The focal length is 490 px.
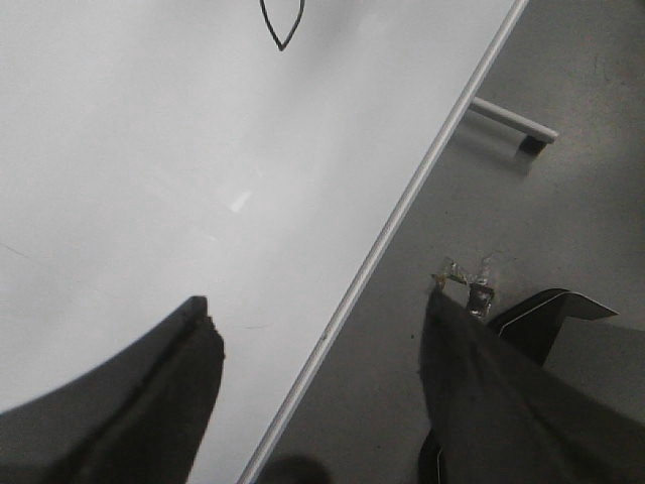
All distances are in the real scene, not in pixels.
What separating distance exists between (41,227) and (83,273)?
35mm

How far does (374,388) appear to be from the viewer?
1.09m

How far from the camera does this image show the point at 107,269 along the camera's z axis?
0.928 feet

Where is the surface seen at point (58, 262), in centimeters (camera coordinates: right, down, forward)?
(-14.0, 2.3, 26.4)

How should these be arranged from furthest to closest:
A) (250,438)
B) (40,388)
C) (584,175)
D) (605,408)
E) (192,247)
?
(584,175), (250,438), (192,247), (40,388), (605,408)

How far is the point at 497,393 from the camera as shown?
83mm

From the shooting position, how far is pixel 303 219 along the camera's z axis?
0.38 metres

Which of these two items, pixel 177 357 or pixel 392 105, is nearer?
pixel 177 357

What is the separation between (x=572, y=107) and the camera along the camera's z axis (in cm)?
125.0

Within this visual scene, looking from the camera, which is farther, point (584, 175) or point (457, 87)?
point (584, 175)

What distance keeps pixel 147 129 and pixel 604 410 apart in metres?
0.26

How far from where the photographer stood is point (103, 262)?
0.28 meters

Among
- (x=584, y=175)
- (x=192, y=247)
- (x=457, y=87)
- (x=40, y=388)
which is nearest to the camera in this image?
(x=40, y=388)

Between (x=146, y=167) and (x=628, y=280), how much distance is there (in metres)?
1.15

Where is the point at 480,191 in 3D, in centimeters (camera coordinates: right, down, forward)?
(38.1, -6.9, 120.5)

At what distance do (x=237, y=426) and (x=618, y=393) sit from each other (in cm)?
54.3

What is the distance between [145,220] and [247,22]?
13.7 cm

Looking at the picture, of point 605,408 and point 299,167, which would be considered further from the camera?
point 299,167

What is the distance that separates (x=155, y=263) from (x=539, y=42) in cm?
130.9

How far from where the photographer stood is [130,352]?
88 mm

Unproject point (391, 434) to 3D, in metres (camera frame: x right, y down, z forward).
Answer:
(0.145, 0.456, 1.057)

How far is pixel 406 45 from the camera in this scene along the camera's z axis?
411 mm

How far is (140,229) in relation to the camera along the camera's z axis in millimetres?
291
